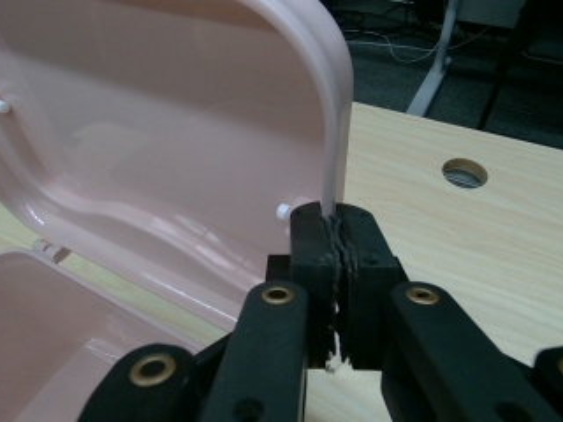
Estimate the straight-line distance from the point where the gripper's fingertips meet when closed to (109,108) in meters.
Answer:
0.133

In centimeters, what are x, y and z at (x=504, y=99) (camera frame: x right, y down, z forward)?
(90.9, -45.6, 151.9)

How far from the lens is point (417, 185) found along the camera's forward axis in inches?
16.47

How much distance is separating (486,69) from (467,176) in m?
1.535

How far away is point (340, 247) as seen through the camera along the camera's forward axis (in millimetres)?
89

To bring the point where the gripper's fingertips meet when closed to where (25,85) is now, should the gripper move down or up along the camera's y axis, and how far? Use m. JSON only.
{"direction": "up", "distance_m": 0.072}

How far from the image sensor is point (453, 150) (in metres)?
0.452

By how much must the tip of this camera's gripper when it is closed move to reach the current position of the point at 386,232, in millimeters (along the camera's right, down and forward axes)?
(93, 16, 269)

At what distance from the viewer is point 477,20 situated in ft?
4.728

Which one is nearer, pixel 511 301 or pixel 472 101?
pixel 511 301

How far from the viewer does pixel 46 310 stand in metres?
0.279

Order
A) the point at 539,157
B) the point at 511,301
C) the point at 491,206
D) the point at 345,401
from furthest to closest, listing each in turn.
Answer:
the point at 539,157 → the point at 491,206 → the point at 511,301 → the point at 345,401

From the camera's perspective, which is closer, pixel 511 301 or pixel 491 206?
pixel 511 301

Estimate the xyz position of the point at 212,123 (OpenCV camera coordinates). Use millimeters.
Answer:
(-29, -37, 164)

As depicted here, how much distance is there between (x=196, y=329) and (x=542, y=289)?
30.5cm

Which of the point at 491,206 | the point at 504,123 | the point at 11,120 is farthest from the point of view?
the point at 504,123

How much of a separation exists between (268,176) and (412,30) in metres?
2.105

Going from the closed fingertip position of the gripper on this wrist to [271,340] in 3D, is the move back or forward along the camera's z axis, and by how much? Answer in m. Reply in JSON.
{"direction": "back", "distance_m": 0.052}

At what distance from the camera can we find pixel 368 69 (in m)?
1.756

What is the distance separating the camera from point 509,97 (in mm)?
1522

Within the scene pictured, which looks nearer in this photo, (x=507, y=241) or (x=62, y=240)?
(x=62, y=240)

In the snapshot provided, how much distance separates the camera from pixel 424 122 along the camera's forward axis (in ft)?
1.611

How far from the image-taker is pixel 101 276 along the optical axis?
370mm

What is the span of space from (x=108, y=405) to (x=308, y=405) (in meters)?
0.265

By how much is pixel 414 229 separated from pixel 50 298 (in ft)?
1.040

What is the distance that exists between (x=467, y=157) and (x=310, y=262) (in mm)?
425

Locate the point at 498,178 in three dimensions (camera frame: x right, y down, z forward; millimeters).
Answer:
(242, -36, 416)
